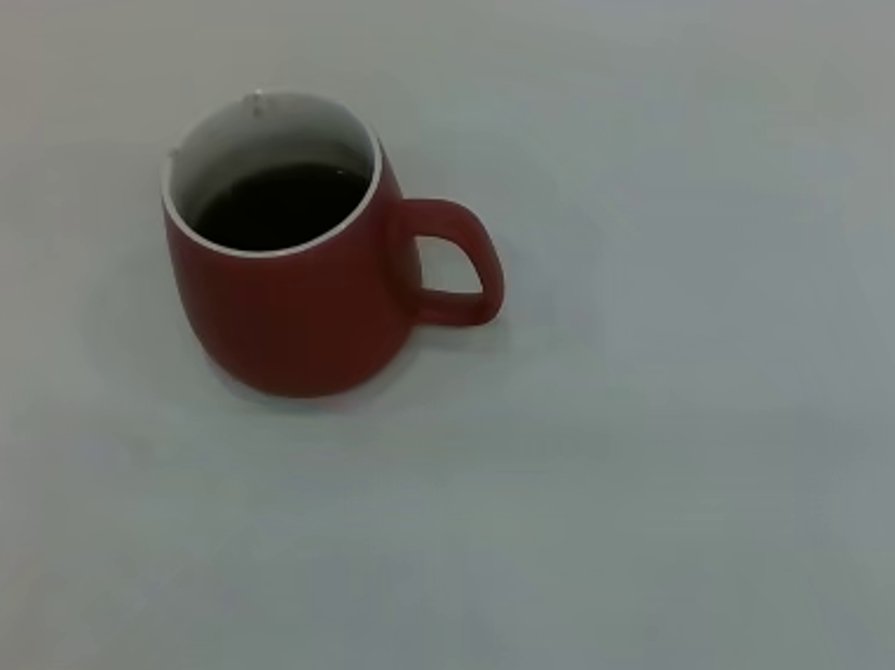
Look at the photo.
teleop here, will the cup fit between the pads at 50 mm open? (yes/no)
No.
